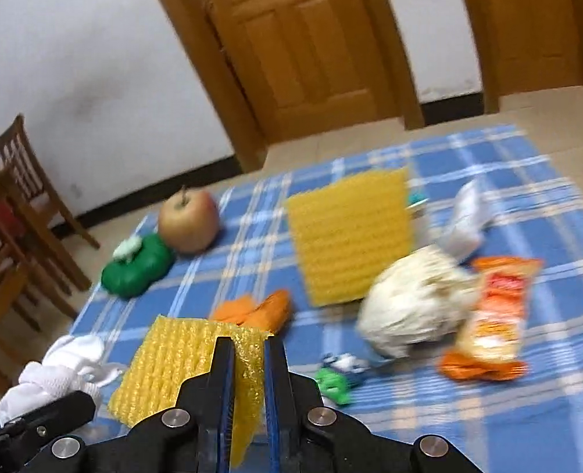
Q: More than 2 inches between the camera and the big blue plaid tablecloth table seen at (521, 466)? Reply YES or NO.
A: YES
Q: What is the depth value of the spot at pixel (288, 191)?
A: 16.7 inches
Q: What's the camera's distance to the orange snack wrapper seen at (496, 322)?
A: 7.0 inches
Q: Based on this photo, what's the distance between the big blue plaid tablecloth table seen at (521, 466) and the orange snack wrapper seen at (496, 322)?
A: 3.3 inches
